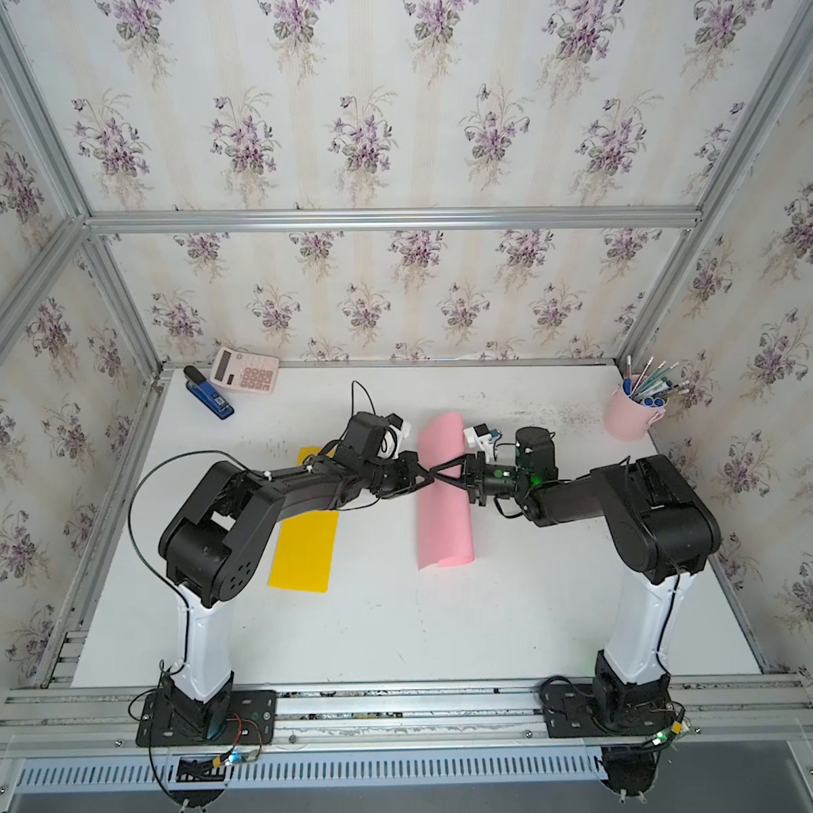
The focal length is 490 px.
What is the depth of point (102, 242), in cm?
97.3
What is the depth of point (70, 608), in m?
0.899
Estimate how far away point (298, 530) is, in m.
0.935
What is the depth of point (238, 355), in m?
1.209
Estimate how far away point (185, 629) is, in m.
0.566
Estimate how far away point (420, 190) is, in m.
0.962
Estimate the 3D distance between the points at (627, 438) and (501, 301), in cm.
41.5
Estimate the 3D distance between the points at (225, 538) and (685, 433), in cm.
98.7
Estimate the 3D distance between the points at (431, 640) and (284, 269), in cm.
79.2
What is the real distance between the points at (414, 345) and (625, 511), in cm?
76.2
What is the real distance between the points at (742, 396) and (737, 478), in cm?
15.4
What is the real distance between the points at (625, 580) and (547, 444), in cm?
25.9
